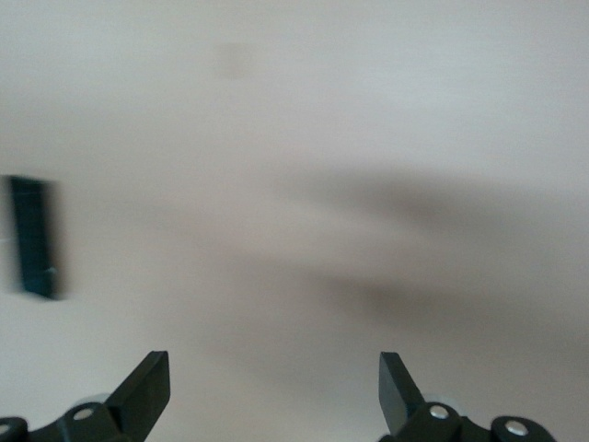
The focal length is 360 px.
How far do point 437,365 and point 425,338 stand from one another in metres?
0.03

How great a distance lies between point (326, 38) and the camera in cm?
27.2

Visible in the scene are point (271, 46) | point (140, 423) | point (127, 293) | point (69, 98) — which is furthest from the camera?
point (127, 293)

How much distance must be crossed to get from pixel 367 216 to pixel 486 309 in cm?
12.4

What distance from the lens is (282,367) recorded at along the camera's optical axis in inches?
14.68

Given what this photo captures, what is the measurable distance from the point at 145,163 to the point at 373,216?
228 millimetres

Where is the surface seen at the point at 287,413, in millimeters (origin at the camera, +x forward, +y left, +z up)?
(389, 11, -207)

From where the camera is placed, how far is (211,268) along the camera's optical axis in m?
0.36

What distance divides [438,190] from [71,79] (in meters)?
0.36

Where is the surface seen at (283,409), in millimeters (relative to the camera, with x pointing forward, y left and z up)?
(388, 15, -202)

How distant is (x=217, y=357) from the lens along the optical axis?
1.302 ft

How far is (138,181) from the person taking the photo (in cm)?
36.3

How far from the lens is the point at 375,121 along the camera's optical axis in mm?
278

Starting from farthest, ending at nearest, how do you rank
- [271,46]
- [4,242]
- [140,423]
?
1. [4,242]
2. [271,46]
3. [140,423]

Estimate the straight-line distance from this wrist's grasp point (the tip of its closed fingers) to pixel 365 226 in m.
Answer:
0.17

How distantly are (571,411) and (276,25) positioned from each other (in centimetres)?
39.6

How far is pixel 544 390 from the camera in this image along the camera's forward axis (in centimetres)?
29.7

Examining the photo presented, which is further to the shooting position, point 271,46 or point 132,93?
point 132,93

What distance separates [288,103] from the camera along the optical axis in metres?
0.29

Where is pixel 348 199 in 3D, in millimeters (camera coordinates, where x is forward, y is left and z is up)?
(302, -43, 22)

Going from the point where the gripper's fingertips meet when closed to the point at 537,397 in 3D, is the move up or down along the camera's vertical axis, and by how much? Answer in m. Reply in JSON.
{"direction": "down", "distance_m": 0.084}

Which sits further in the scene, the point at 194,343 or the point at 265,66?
the point at 194,343

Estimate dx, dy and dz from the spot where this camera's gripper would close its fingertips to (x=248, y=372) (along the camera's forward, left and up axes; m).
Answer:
(0.225, 0.043, -0.099)

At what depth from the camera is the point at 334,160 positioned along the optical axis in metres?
0.30

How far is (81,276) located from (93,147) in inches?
6.37

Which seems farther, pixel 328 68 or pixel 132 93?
pixel 132 93

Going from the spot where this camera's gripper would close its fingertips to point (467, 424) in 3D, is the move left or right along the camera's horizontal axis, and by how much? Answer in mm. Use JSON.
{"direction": "right", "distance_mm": 60}
